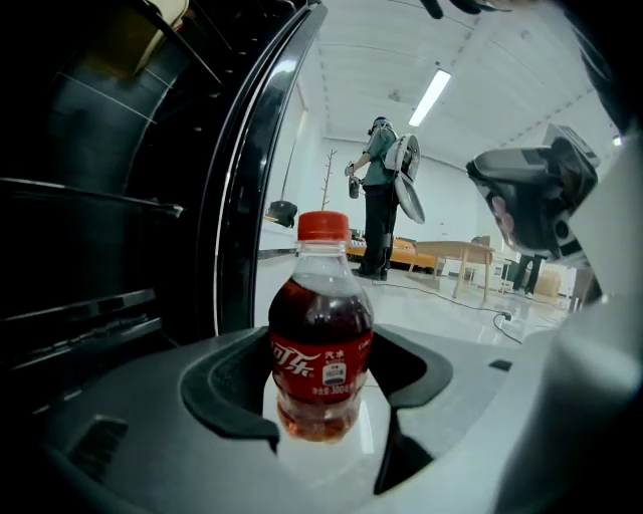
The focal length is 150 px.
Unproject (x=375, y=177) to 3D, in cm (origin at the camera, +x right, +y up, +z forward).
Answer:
(47.8, 67.2, 119.0)

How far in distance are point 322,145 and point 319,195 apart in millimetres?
1256

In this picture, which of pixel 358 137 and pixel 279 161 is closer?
pixel 279 161

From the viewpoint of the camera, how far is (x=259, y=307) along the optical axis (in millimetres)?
477

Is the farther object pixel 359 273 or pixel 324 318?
pixel 359 273

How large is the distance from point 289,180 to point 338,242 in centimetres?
245.7

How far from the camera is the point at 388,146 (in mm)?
1101

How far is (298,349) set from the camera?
6.4 centimetres

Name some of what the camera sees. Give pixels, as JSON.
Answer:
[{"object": "small clear plastic soda bottle", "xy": [323, 330]}]

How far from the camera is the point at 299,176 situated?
2.186m

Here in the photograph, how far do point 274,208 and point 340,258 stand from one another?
1.818 metres

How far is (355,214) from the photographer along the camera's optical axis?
310.6 centimetres

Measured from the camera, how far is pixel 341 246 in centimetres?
7.9

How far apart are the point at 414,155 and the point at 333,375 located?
65.65 inches

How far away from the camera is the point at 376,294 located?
2.750ft

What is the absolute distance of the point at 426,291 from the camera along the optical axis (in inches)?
41.30

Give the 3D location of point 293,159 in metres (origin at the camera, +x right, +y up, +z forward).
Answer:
(-0.419, 1.523, 2.165)

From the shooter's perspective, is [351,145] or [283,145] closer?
[283,145]
